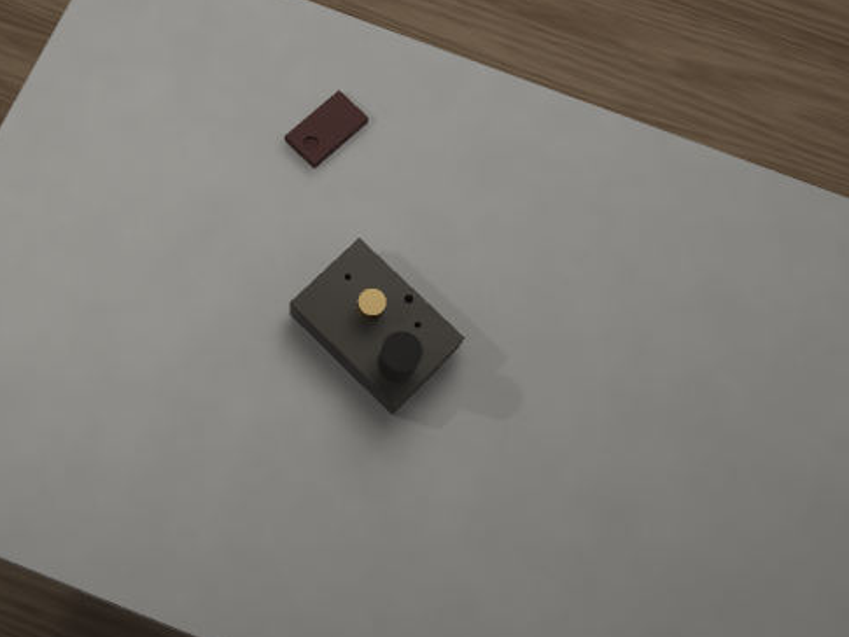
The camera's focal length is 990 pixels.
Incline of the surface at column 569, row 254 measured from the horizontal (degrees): 0
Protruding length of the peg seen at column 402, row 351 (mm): 38
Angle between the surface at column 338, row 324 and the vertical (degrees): 90
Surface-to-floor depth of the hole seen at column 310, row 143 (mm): 5
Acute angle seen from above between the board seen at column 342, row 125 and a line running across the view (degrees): 46
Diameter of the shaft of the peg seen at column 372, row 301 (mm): 22
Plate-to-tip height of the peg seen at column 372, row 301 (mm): 20
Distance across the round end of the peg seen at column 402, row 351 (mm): 32
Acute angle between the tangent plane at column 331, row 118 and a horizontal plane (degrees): 0
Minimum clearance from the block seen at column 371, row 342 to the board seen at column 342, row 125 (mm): 86
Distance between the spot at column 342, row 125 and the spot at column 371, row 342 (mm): 209
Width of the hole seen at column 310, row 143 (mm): 14
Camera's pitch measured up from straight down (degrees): 17
